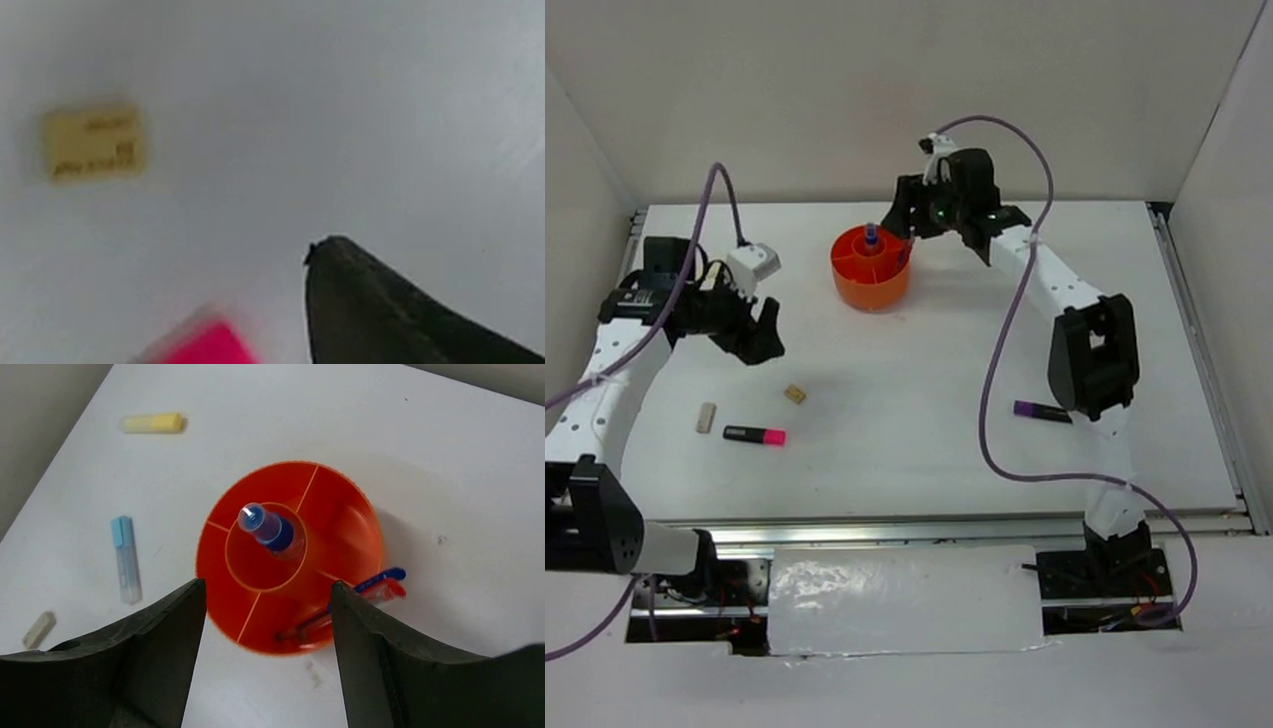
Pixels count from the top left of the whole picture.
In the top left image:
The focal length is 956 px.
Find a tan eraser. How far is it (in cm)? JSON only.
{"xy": [90, 144], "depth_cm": 31.2}
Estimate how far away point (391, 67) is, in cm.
33.5
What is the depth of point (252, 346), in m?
0.335
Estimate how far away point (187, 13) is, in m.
0.326
